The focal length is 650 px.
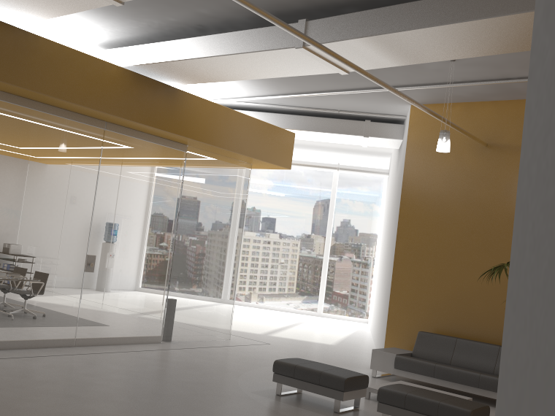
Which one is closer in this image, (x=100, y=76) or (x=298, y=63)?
(x=298, y=63)

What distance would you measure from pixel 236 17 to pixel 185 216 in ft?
12.8

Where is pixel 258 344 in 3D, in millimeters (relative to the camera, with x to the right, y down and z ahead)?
(-356, 2489, 11838)

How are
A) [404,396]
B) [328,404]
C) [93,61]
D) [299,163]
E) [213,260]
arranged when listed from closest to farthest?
[404,396]
[328,404]
[93,61]
[213,260]
[299,163]

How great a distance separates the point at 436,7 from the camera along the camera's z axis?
6.37 m

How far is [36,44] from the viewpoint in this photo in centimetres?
783

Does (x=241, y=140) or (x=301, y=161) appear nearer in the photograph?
(x=241, y=140)

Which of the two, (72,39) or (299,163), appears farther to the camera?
(299,163)

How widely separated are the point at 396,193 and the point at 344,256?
7037 millimetres

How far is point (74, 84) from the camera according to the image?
27.2 ft

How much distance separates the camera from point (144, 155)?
9987 millimetres

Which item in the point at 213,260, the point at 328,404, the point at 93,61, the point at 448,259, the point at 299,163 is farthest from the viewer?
the point at 299,163

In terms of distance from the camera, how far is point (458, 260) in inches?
411

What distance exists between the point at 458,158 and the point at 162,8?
539cm

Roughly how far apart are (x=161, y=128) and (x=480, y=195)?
508 cm

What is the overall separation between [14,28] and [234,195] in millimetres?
5155

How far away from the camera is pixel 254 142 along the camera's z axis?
11349 millimetres

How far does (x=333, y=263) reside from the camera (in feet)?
63.0

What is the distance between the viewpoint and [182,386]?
755 cm

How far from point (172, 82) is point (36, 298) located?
371 centimetres

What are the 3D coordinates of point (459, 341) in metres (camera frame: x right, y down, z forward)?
(2.72, 2.01, 9.87)

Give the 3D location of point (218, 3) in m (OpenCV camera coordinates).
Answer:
(-0.69, -2.40, 7.56)

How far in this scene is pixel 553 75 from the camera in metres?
2.71
